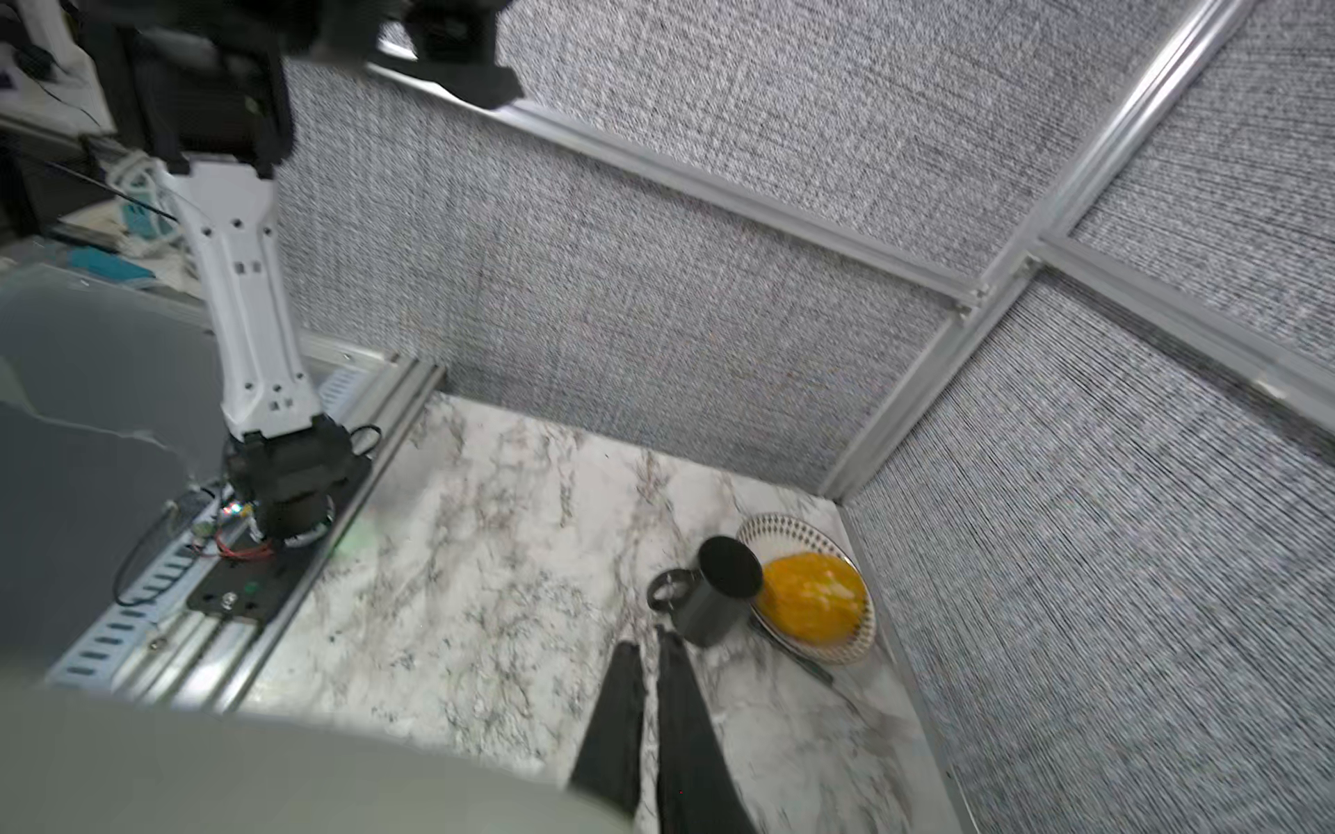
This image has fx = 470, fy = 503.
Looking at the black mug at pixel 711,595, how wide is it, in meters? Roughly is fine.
0.08 m.
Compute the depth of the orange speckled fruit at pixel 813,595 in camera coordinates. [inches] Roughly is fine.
23 in.
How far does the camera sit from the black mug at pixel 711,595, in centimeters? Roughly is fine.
51 cm.
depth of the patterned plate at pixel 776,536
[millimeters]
694 mm.
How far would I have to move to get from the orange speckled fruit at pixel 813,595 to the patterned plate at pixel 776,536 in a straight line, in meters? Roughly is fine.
0.12 m.
